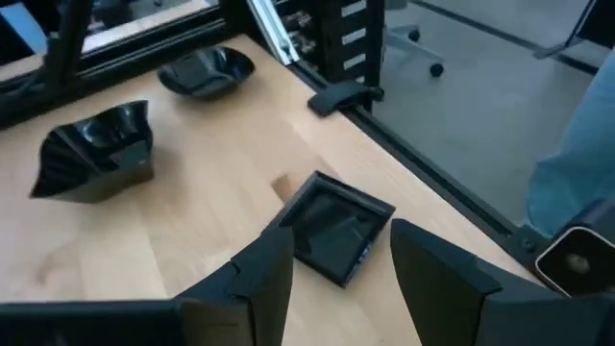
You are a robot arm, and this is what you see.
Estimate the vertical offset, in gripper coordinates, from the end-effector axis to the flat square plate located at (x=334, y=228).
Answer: Down 4.2cm
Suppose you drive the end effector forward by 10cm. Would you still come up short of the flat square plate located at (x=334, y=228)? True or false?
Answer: False
